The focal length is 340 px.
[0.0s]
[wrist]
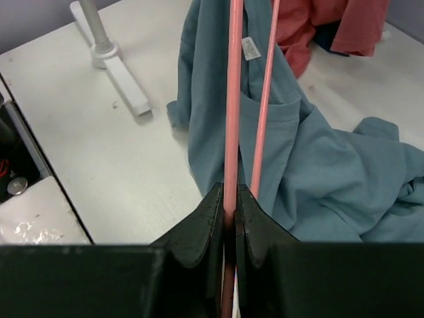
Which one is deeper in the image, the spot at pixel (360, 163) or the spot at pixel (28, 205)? The spot at pixel (28, 205)
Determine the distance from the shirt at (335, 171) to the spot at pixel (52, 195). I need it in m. 0.417 m
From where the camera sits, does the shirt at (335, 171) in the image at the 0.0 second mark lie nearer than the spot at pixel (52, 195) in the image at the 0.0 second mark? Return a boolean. True
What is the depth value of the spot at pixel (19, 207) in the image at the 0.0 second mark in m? 0.518 m
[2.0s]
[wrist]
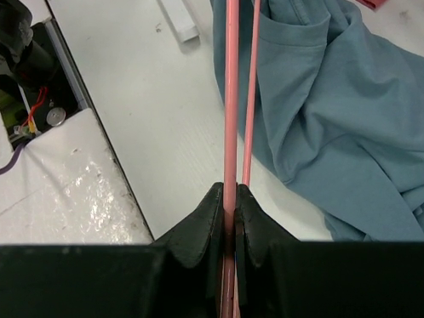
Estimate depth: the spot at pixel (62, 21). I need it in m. 0.564 m
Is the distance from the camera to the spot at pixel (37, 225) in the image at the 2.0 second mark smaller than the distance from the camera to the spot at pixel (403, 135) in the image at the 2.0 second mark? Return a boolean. False
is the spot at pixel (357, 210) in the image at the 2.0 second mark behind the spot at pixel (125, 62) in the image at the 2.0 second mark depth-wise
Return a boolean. False
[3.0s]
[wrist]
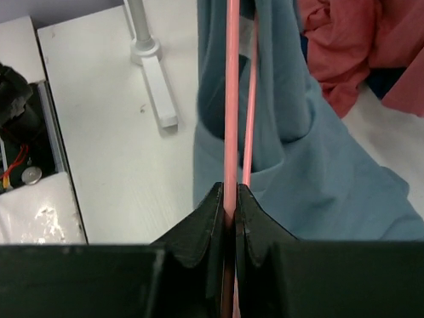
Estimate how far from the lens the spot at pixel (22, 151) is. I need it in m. 0.550 m
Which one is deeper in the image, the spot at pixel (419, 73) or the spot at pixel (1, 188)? The spot at pixel (1, 188)
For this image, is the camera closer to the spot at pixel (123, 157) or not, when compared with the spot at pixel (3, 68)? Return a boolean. False
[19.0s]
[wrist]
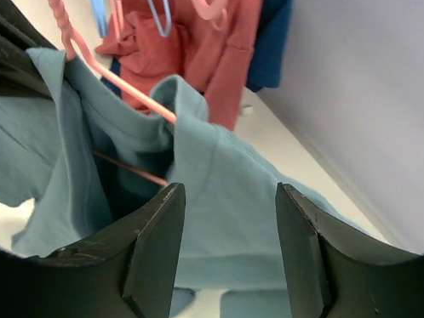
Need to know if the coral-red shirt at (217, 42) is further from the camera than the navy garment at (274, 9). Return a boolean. True
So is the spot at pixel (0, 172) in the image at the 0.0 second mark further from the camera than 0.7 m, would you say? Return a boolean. False
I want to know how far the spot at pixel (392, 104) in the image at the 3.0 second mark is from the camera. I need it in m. 0.484 m
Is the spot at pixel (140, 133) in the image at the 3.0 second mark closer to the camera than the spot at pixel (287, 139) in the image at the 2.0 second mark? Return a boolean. False
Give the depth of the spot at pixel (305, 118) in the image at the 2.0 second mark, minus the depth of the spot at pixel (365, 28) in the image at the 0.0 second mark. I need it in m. -0.133 m
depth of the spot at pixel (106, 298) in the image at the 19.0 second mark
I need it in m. 0.063 m
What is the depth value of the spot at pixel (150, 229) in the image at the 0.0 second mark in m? 0.487 m
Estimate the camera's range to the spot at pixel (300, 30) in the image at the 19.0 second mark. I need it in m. 0.598 m
